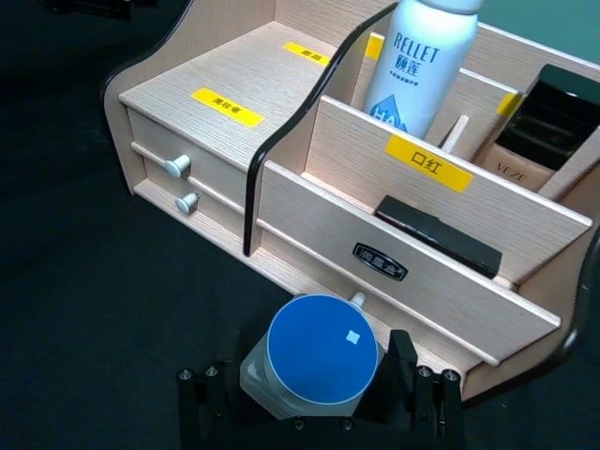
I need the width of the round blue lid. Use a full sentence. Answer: For the round blue lid, the width is 0.052m.
